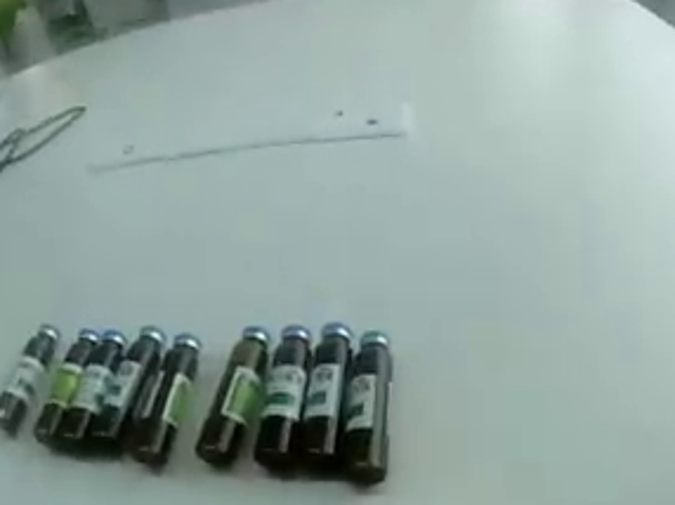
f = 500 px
The spot at pixel (645, 258) is it farther from camera than the spot at pixel (187, 12)? Reply YES or NO. NO.
I'm checking: the spot at pixel (527, 248) further than 60 centimeters from the camera? Reply YES or NO. NO.
Along the viewing direction, how far away is the spot at pixel (189, 355)? Give it in cm. Reply in plain English. Roughly 23.0 centimeters.
Give me the depth of the spot at pixel (657, 305). Give it in cm. Reply in plain English. Somewhere near 22.6 centimeters.
What depth does the camera see the spot at pixel (211, 156) at? Give it in cm. Reply in plain English. It's about 40.4 centimeters away.
So how far away from us is the spot at pixel (584, 36) in this picture? Give it in cm. Reply in plain English. Somewhere near 55.5 centimeters.
